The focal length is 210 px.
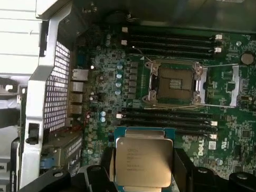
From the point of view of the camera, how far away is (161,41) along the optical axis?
1.112ft

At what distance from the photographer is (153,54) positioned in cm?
34.1

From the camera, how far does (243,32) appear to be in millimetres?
337

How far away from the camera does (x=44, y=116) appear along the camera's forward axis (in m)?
0.195

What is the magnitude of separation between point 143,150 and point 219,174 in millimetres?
260

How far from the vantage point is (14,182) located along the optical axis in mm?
280

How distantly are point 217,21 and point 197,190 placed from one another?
0.283 m

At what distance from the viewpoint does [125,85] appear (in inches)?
13.47

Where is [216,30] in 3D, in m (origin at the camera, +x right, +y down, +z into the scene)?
(0.143, -0.107, 0.335)

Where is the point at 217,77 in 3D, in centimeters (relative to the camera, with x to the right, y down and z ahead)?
(14.7, -3.0, 34.2)

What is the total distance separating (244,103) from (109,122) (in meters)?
0.223

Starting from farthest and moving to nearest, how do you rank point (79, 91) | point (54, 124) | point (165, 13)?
point (79, 91) > point (165, 13) > point (54, 124)

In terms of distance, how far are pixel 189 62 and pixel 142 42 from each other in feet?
0.279

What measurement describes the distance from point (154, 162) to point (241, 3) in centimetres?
20.8

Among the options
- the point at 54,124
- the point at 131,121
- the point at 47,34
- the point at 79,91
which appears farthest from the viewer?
the point at 131,121

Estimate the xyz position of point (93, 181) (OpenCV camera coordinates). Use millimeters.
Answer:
(-15, 37, 90)

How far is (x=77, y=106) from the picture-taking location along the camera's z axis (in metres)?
0.329

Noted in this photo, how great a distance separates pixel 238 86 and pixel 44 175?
0.890 ft

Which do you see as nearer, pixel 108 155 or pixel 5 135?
pixel 108 155

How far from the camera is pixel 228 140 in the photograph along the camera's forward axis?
1.117 ft

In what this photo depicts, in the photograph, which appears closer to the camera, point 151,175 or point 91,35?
point 151,175

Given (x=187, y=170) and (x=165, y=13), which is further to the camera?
(x=165, y=13)

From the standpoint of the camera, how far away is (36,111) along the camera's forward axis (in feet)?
0.627
